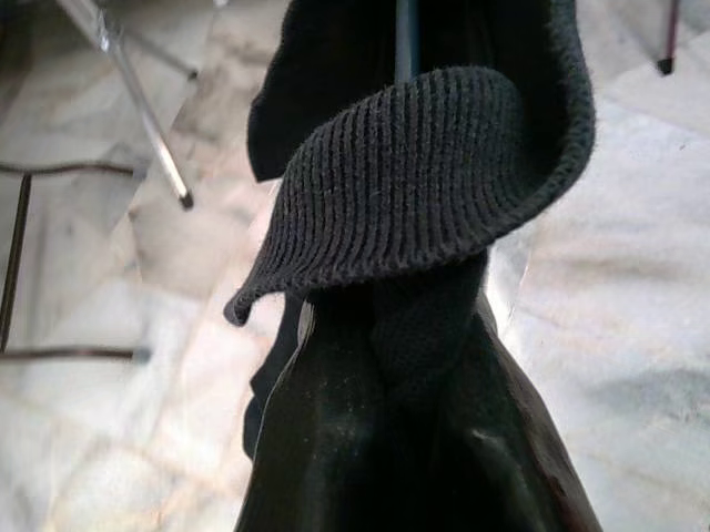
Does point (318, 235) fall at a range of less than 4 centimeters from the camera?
No
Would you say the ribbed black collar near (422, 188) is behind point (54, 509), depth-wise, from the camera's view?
No
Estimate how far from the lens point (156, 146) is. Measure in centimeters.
89.7 centimeters
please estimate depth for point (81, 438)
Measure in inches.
31.5 inches
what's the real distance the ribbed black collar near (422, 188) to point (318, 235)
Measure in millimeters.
16 millimeters
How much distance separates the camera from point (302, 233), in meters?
0.066 meters
